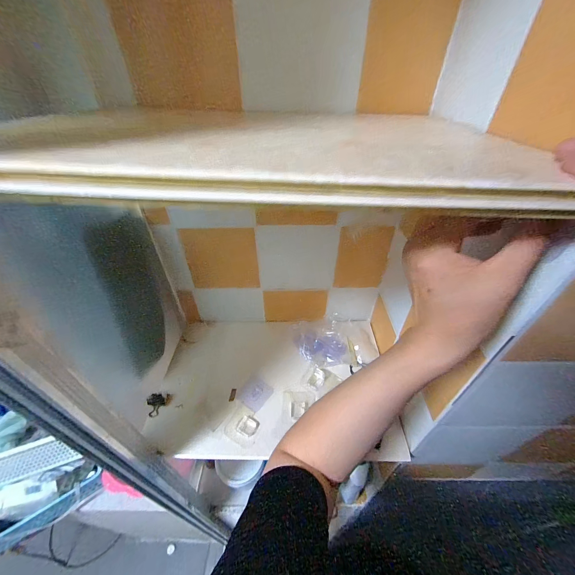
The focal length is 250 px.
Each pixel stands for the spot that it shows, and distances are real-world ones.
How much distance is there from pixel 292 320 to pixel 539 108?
48.8cm

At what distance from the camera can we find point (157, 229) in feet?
1.594

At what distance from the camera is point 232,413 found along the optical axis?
451mm

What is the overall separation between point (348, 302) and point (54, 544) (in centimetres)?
152.0

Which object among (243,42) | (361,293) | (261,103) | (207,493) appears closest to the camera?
(243,42)

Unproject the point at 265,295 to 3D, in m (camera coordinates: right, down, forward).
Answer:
(-0.051, 0.018, 0.582)

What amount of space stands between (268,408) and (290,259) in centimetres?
30.7

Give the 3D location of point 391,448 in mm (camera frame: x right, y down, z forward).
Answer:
(167, 260, 408)

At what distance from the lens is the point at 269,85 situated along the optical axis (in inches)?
13.34

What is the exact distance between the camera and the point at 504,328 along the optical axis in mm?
225

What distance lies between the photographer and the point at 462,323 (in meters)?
0.191

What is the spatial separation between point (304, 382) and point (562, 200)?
440 millimetres

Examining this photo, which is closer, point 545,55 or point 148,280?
point 545,55

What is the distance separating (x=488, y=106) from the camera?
0.805 ft

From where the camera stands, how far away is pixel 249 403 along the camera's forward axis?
1.525 feet

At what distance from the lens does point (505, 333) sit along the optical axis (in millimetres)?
226

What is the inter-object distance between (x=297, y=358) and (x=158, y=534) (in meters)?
1.165

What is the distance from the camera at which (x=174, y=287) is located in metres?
0.555

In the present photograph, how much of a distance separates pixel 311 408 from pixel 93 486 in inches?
29.14

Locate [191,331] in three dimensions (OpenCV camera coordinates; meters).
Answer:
(-0.223, 0.102, 0.586)

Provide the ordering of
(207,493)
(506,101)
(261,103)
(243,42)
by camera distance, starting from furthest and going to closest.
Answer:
1. (207,493)
2. (261,103)
3. (243,42)
4. (506,101)

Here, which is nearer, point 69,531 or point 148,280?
point 148,280

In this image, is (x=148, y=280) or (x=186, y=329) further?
(x=186, y=329)
